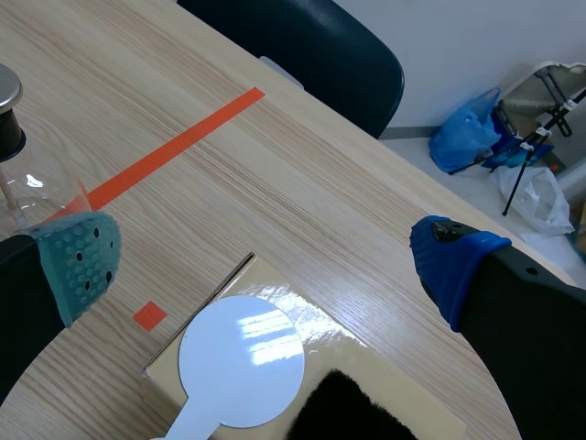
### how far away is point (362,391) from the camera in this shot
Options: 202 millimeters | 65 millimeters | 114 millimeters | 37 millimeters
202 millimeters

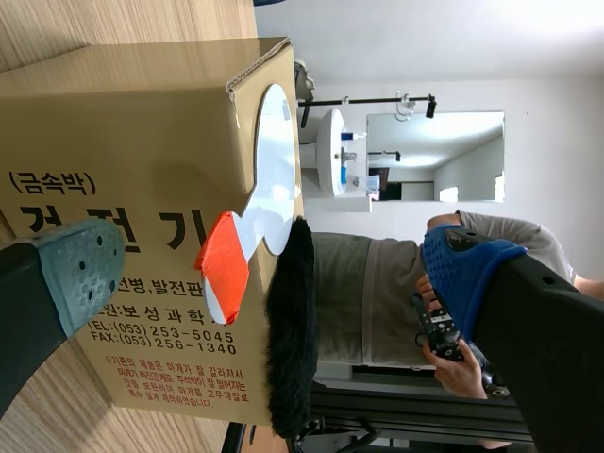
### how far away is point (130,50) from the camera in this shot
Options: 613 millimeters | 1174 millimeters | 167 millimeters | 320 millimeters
167 millimeters

